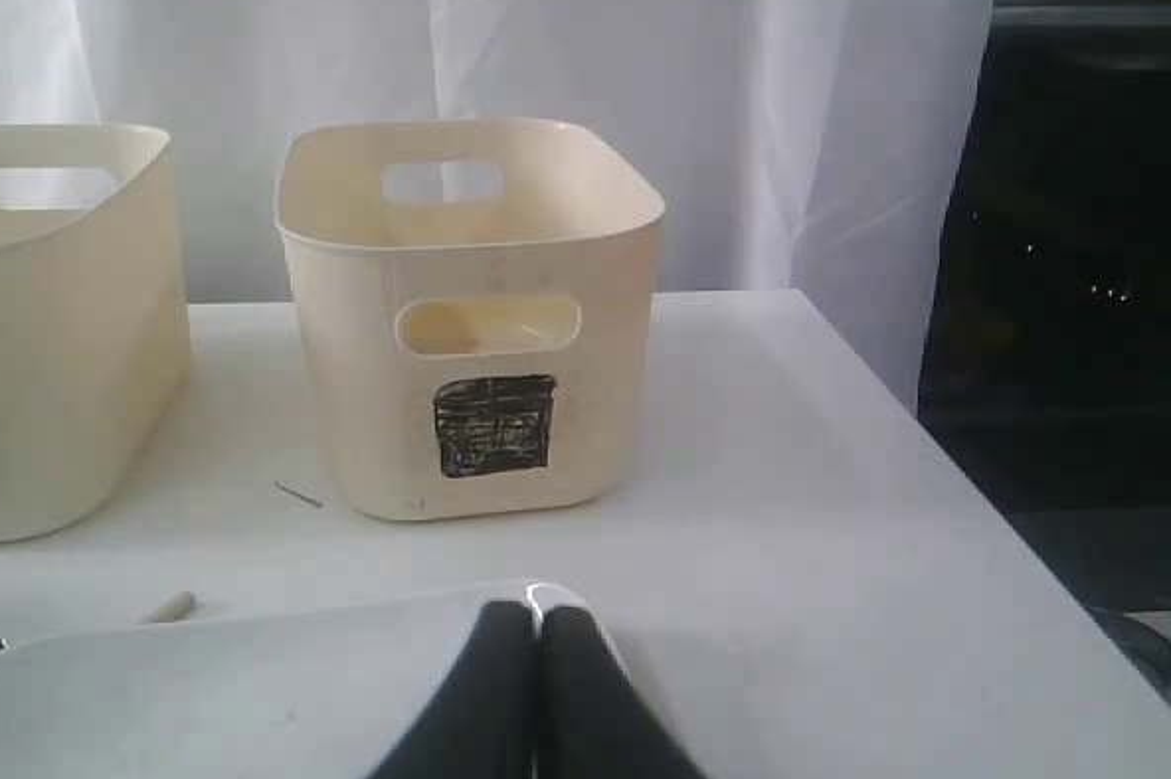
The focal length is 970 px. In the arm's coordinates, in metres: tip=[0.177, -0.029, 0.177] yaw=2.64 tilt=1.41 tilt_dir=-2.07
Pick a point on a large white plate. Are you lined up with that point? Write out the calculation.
Large white plate: pixel (202, 766)
Spot straight below the gripper: below the image
Offset right in the image ≈ -0.119 m
Offset up in the image ≈ 0.145 m
Image right, in the arm's axes = (cos(yaw), sin(yaw)) = (cos(2.64), sin(2.64)) = (-0.877, 0.481)
Image up, in the arm's axes = (-sin(yaw), cos(yaw)) = (-0.481, -0.877)
Move = offset right × image right + offset up × image up = -0.119 × (-0.877, 0.481) + 0.145 × (-0.481, -0.877) = (0.035, -0.184) m
New position = tip + move = (0.177, -0.029) + (0.035, -0.184) = (0.212, -0.213) m
Length of the move = √(0.035² + (-0.184)²) = 0.187 m
Lined up (within 0.02 m)? 0.187 ≥ 0.02, so no
